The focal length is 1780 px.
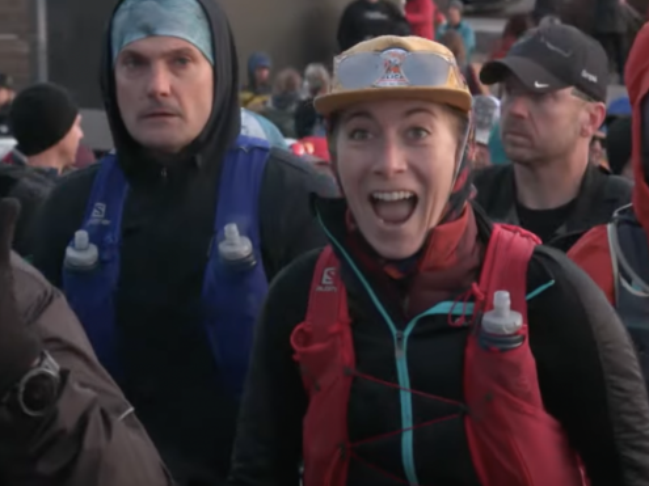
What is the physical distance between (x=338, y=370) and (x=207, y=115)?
4.48ft

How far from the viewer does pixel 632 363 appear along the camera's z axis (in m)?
3.32

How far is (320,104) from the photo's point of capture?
348cm

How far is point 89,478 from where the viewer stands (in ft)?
8.42

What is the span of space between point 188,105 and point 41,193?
0.94 meters

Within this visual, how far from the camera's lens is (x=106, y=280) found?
4330 mm

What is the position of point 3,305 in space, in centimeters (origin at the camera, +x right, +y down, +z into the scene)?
(-45, 9, 250)

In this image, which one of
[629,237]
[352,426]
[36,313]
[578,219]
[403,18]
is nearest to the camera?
[36,313]

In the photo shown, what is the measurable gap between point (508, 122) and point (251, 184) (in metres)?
1.43

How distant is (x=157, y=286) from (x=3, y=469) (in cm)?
178

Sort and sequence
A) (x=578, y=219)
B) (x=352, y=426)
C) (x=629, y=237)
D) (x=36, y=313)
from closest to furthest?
(x=36, y=313) → (x=352, y=426) → (x=629, y=237) → (x=578, y=219)

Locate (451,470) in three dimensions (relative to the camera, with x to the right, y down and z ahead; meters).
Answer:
(0.23, 0.41, 3.24)

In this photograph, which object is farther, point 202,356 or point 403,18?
point 403,18

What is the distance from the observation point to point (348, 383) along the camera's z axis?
3281 mm

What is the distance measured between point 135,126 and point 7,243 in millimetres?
1867

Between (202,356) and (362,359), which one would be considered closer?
(362,359)

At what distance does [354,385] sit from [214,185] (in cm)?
123

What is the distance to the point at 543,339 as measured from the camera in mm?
3235

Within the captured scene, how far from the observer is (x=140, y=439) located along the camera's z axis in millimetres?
2747

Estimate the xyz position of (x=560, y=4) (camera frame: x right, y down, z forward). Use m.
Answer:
(3.05, -3.08, 23.13)

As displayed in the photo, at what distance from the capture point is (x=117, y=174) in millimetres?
4551

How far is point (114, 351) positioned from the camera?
4322mm
